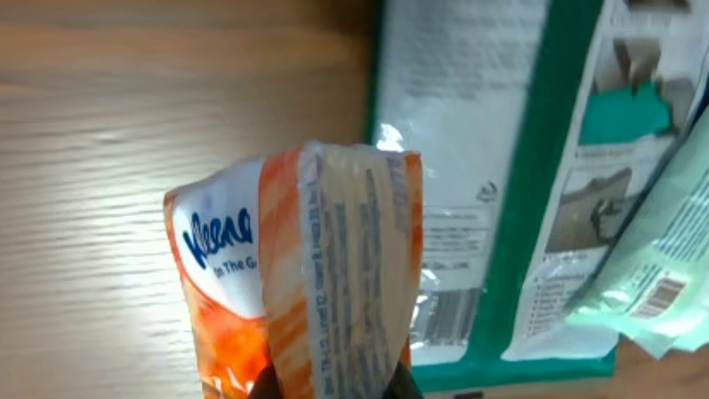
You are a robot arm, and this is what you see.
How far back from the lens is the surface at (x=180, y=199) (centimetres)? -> 9.3 centimetres
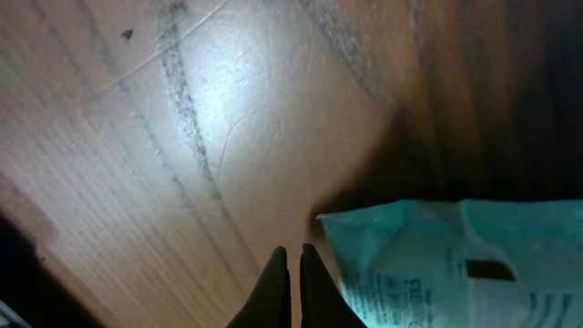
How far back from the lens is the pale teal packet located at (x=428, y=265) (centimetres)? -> 8.6 centimetres
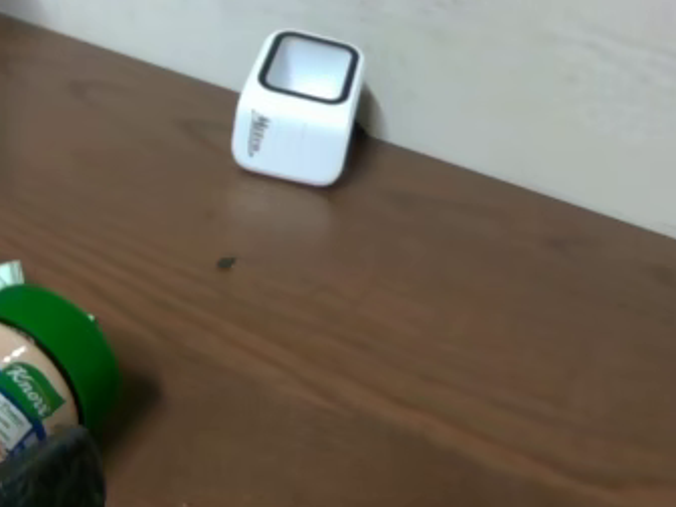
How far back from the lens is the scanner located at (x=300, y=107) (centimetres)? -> 47.9 centimetres
